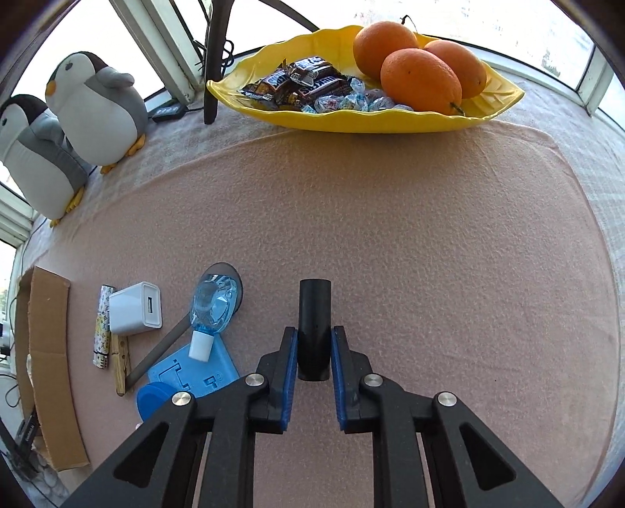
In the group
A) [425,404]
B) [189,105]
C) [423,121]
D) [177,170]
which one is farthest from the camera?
[189,105]

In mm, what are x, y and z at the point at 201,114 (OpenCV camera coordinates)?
(-141, -198, 234)

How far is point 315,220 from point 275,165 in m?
0.06

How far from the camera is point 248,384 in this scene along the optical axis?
0.08 metres

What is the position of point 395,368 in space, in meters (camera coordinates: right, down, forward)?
(0.048, 0.056, 0.127)

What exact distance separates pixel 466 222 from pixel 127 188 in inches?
13.90

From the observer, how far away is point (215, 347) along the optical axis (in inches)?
5.49

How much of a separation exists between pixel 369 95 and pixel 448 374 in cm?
22.1

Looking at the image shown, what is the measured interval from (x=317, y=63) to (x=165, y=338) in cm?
28.3

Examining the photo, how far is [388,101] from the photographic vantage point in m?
0.15

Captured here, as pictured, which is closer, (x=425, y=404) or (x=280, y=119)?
(x=425, y=404)

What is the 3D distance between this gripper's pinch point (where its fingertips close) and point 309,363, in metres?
0.02

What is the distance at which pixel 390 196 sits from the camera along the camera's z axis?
6.26 inches

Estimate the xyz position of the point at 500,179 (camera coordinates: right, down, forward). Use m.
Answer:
(0.160, -0.078, 0.150)

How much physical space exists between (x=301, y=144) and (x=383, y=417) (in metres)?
0.20

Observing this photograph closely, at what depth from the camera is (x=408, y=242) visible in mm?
147

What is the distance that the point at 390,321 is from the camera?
5.34 inches

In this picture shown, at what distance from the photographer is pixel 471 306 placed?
129 mm

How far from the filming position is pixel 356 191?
16.4 cm

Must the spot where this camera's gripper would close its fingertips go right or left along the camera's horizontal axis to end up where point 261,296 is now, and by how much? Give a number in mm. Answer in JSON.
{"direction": "left", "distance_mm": 34}

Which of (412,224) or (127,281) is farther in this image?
(127,281)

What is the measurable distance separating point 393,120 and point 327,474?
22.4 cm

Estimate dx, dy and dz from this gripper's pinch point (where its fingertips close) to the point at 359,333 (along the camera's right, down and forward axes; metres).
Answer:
(0.026, 0.000, 0.007)

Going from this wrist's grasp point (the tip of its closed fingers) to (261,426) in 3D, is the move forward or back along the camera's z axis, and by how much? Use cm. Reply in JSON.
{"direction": "back", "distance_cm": 6.3}

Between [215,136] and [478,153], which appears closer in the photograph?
[478,153]

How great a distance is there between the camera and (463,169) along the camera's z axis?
0.517 feet

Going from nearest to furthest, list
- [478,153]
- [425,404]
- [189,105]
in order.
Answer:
[425,404] → [478,153] → [189,105]
